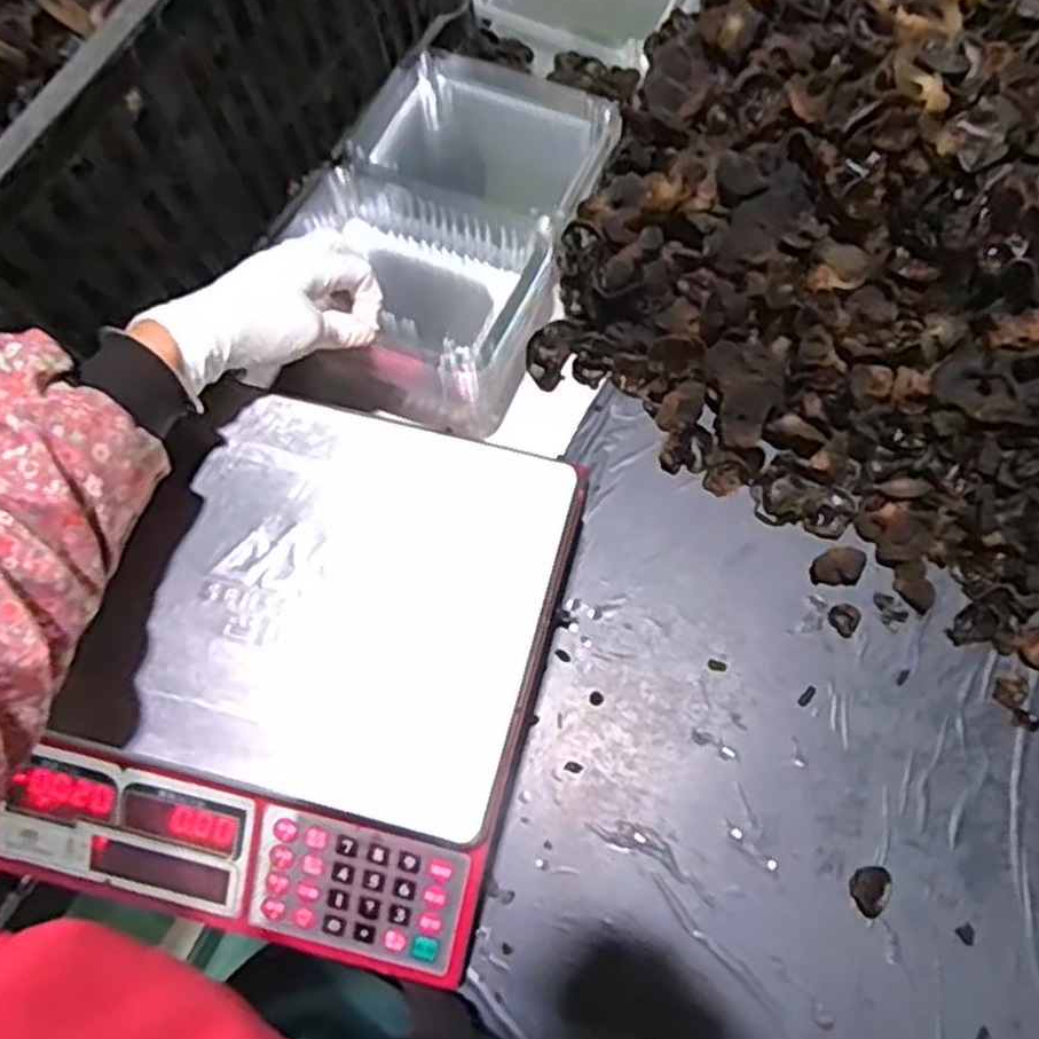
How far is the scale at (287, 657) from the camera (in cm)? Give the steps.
Endpoints: (353, 412), (221, 931)
Physical span ≈ 32.3 cm
Apparent span = √((353 − 221)² + (931 − 412)²) = 536 px
Focal length ≈ 880 px
Distance from the camera = focal length × physical span / apparent span = 880 × 32.3 / 536 = 53.0 cm
